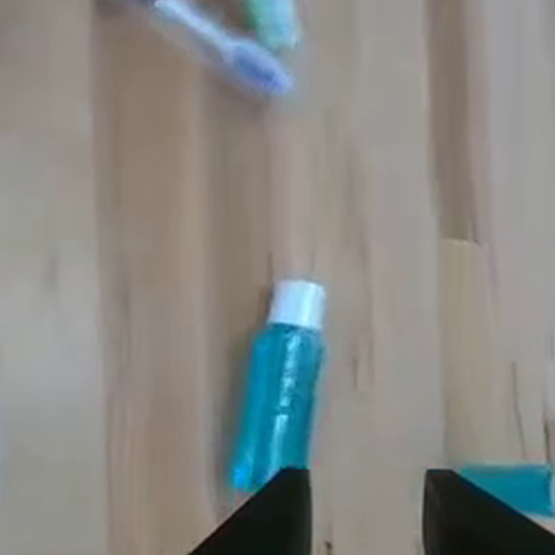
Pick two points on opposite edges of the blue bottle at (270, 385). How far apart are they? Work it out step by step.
Actual span ≈ 3.0 cm
Edges: (246, 381), (314, 393)
Span in the image = √((314 − 246)² + (393 − 381)²) = 69 px
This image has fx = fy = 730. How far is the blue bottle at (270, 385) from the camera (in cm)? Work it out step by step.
Distance from the camera = focal length × actual span ÷ span in the image = 730 × 3.0 ÷ 69 = 31.7 cm
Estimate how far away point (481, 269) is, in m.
0.394
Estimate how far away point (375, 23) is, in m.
0.361
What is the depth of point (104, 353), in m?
0.283
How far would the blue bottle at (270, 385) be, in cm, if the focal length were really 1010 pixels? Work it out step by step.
Distance from the camera = focal length × actual span ÷ span in the image = 1010 × 3.0 ÷ 69 = 43.9 cm
